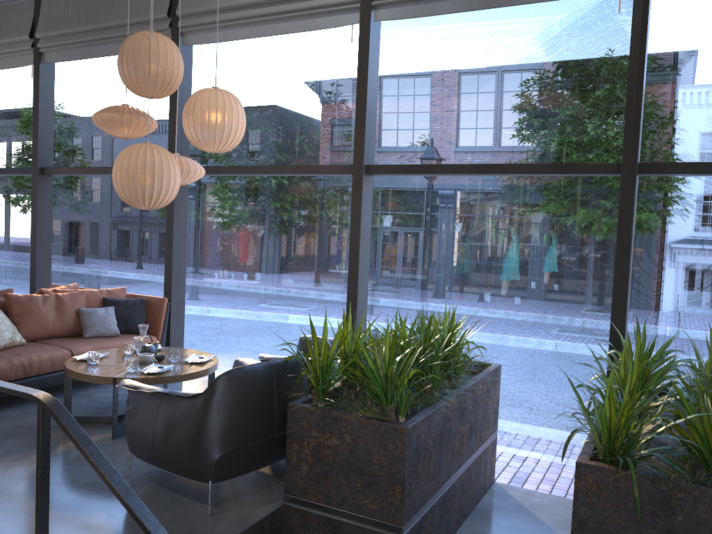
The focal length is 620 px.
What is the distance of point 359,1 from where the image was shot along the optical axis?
16.6ft

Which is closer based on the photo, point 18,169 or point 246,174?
point 246,174

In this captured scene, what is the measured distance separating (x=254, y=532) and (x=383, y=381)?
39.5 inches

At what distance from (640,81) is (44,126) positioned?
6.18 meters

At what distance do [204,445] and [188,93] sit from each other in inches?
161

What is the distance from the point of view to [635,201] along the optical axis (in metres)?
4.25

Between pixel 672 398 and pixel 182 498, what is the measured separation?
2.58 meters

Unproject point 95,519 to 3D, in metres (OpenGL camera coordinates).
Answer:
(-1.29, -1.25, -3.05)

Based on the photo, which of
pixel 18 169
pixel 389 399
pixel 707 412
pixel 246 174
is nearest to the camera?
pixel 707 412

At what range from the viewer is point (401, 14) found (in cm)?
494

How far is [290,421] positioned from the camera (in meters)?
3.31

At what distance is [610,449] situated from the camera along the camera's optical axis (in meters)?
2.68

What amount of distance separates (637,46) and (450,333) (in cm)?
231

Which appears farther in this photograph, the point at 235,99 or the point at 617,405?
the point at 235,99

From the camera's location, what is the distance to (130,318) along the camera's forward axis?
19.3 feet

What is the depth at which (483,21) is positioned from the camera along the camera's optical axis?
189 inches

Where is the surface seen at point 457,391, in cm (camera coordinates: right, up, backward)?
(61, -75, -374)

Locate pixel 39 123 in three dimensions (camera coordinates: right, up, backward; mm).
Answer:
(-3576, 1621, -6961)

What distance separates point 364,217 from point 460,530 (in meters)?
2.51

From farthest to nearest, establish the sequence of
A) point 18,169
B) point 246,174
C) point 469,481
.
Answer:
1. point 18,169
2. point 246,174
3. point 469,481

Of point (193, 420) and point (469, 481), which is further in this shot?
point (469, 481)

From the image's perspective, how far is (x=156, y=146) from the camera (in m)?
4.35

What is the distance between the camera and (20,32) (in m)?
6.98
